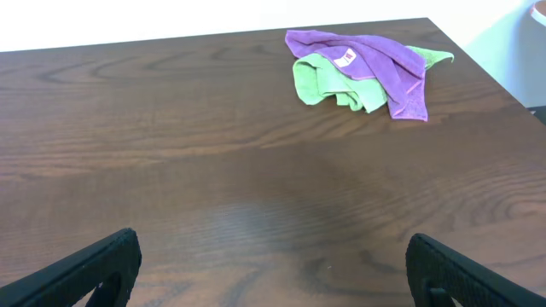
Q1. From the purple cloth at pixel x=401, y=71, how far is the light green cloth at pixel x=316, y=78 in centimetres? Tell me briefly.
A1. It comes to 14.9 centimeters.

